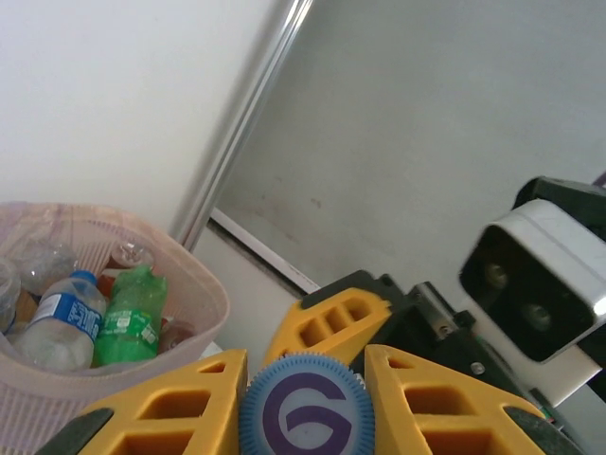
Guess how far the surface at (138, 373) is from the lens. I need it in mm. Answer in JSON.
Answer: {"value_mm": 297}
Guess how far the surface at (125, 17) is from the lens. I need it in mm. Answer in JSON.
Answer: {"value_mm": 545}
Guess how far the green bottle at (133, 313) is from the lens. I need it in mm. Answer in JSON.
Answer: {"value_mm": 379}
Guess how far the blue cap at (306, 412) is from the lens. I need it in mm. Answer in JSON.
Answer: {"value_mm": 82}
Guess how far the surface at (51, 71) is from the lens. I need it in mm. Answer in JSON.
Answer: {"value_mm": 504}
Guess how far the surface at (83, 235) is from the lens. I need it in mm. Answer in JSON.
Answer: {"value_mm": 476}
